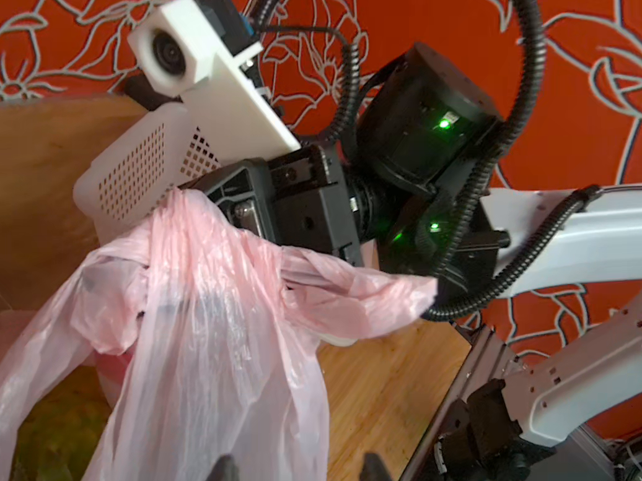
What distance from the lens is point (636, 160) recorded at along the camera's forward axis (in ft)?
2.01

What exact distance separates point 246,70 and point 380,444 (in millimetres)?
472

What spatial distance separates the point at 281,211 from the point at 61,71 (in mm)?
638

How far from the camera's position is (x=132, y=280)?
0.451ft

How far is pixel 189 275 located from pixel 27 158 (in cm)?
52.4

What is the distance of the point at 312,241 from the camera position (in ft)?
0.60

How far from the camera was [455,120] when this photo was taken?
0.718ft

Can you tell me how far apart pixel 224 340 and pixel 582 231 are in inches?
8.70

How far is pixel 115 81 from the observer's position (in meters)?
0.72

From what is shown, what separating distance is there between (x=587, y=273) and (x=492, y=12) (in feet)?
1.75

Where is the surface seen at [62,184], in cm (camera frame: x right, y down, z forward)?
(-34.5, -7.0, 53.4)

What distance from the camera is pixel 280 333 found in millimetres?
163

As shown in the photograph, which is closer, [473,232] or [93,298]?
[93,298]

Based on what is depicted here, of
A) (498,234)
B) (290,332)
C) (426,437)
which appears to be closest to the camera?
(290,332)

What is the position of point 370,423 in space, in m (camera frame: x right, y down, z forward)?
(0.062, 0.220, 0.541)

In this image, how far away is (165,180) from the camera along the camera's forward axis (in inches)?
24.49

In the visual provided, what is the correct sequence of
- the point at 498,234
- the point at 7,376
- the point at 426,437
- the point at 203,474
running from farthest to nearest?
1. the point at 426,437
2. the point at 498,234
3. the point at 203,474
4. the point at 7,376

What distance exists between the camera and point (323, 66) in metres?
0.85

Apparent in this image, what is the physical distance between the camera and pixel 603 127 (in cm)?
61.9

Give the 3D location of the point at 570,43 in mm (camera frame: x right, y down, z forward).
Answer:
(349, -260, 608)

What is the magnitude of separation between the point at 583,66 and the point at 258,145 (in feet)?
1.96

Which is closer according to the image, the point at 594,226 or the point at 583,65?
the point at 594,226

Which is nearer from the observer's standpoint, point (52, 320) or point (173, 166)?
point (52, 320)
